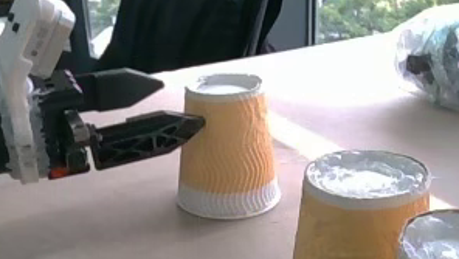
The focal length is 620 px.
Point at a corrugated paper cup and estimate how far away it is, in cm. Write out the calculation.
Position in the image: (228, 182)
Opposite edges: (229, 75), (229, 217)
Size in pixels = 217 - 75 = 142 px
Physical size ≈ 9.4 cm
Distance from the camera = focal length · physical size / size in pixels = 620 · 9.4 / 142 = 41.0 cm
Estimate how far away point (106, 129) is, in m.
0.383
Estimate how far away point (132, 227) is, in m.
0.427
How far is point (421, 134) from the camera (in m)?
0.530
